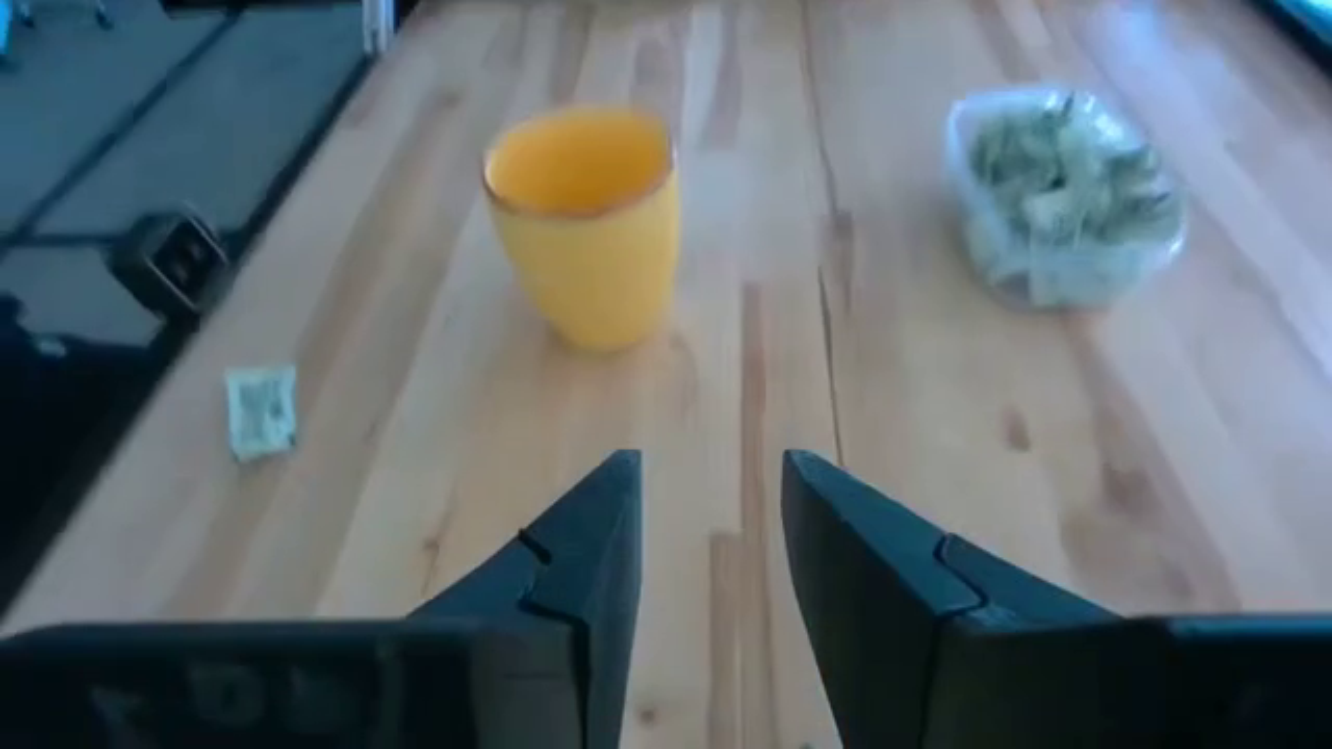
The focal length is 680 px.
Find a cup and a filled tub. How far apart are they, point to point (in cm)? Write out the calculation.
Cup: at (587, 219), depth ≈ 28.2 cm
Filled tub: at (1062, 192), depth ≈ 33.4 cm
Gap in the image plane ≈ 23.2 cm
Depth gap = 33.4 - 28.2 = 5.2 cm
Straight-line distance = sqrt(gap in the image plane^2 + depth gap^2) = sqrt(23.2^2 + 5.2^2) = 23.8 cm
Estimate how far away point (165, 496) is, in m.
0.33
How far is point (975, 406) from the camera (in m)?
0.32
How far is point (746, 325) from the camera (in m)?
0.36
